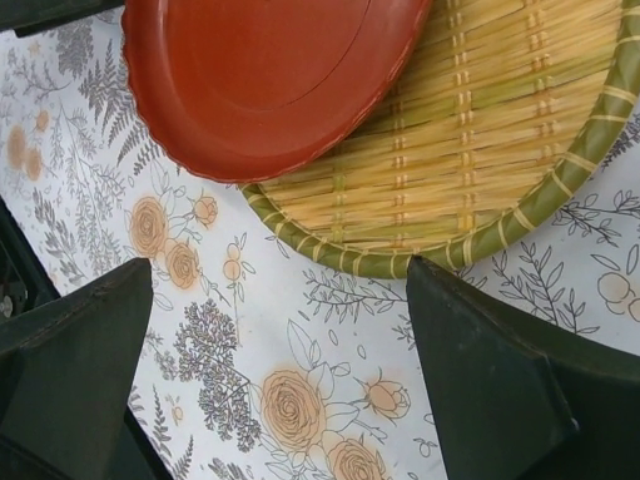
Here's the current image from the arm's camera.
Query: how much further forward from the gripper tips to the red round plate seen at column 276, row 13
I need it in cm.
Result: ~12.3 cm
